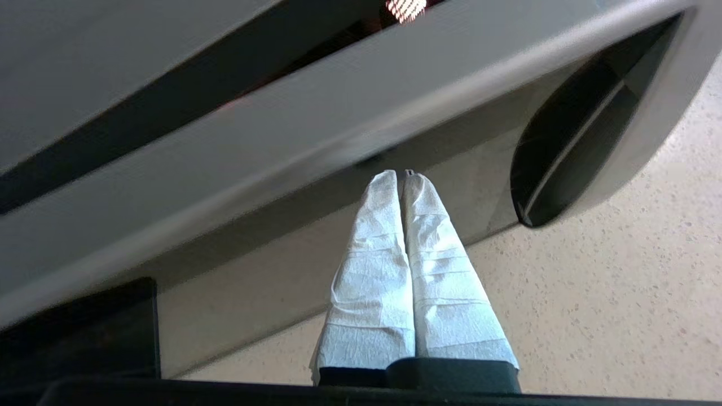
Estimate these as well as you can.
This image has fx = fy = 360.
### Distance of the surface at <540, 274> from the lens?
34.6 centimeters

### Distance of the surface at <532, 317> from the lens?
33.6 centimeters

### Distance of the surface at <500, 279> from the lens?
35.2 centimeters

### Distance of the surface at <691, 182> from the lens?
35.1 centimeters

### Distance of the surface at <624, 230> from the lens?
34.7 centimeters

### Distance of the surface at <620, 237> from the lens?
34.6 centimeters

